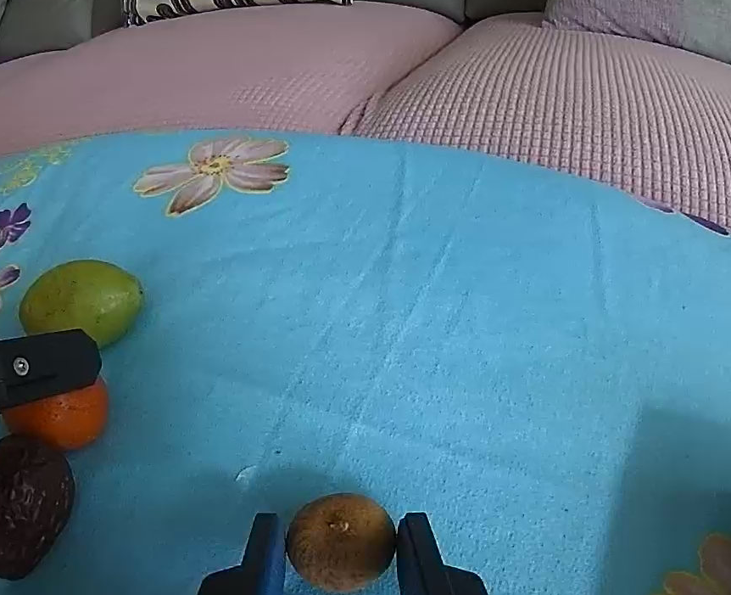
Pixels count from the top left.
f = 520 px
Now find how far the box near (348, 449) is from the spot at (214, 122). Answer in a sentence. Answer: I can't find the box in this picture.
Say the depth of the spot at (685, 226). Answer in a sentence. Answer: The camera is 22.6 centimetres from the spot at (685, 226).
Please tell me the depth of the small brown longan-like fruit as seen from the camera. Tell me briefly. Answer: 10.9 centimetres, roughly.
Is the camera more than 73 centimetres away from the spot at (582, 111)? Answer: no
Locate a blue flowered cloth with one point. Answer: (466, 322)
